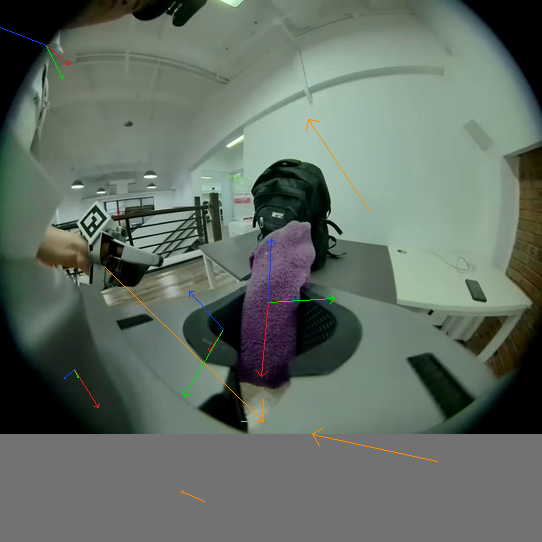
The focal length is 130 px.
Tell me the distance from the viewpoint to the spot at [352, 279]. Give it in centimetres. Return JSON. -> {"result_cm": 44}
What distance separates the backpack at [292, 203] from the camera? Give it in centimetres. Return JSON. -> {"result_cm": 45}
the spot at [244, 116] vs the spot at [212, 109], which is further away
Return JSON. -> {"result": "spot at [212, 109]"}
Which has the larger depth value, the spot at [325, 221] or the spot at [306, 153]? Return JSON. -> {"result": "spot at [306, 153]"}
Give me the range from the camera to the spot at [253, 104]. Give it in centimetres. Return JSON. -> {"result_cm": 135}
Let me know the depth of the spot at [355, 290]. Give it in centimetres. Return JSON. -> {"result_cm": 38}
